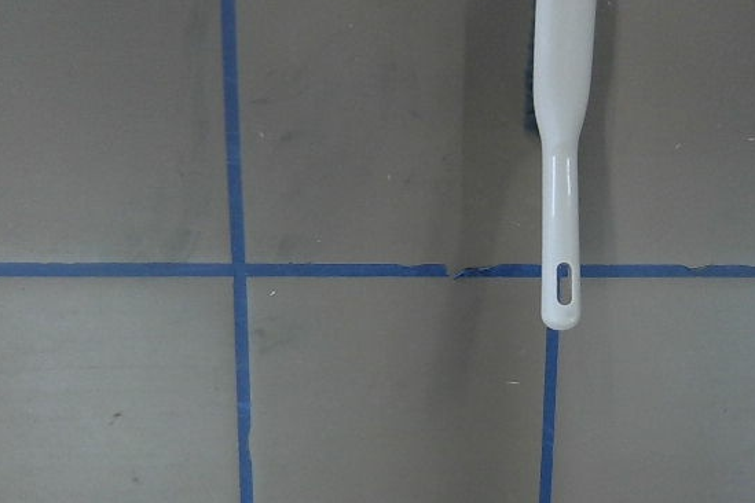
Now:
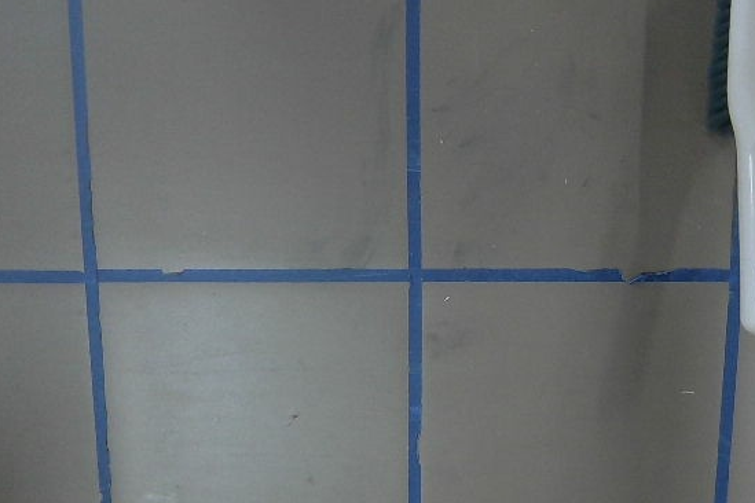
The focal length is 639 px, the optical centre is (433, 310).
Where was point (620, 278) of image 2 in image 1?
[445, 273]
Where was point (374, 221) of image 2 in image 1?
[194, 215]
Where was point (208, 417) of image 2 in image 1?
[22, 417]
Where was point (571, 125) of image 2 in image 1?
[393, 121]
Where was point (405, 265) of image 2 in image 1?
[228, 260]
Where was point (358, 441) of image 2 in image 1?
[185, 439]
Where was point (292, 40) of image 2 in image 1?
[99, 24]
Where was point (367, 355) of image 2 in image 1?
[192, 351]
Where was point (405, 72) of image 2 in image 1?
[221, 62]
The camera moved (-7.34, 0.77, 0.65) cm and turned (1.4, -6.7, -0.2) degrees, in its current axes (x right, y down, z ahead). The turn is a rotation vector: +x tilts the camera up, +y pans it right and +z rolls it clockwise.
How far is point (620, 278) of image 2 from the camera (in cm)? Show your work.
Match in image 1: (445, 273)
Lens distortion: small
Corrected for the turn = (445, 273) rotated by (-1.4, 6.7, 0.2) degrees = (520, 289)
Shift in x = 520 - 620 = -100 px
Pixels from centre = 520 - 433 = 87 px
Depth = (focal length × move right - pixels from centre × move ahead) / shift = (639 × (-7.34) - 87 × 0.65) / (-100) = (-4690.26 - 56.55) / (-100) = -4746.81 / (-100) = 47.5 cm
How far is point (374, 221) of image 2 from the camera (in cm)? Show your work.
Match in image 1: (194, 215)
Lens distortion: small
Corrected for the turn = (194, 215) rotated by (-1.4, 6.7, 0.2) degrees = (277, 233)
Shift in x = 277 - 374 = -97 px
Pixels from centre = 277 - 433 = -156 px
Depth = (focal length × move right - pixels from centre × move ahead) / shift = (639 × (-7.34) - (-156) × 0.65) / (-97) = (-4690.26 - (-101.4)) / (-97) = -4588.86 / (-97) = 47.3 cm
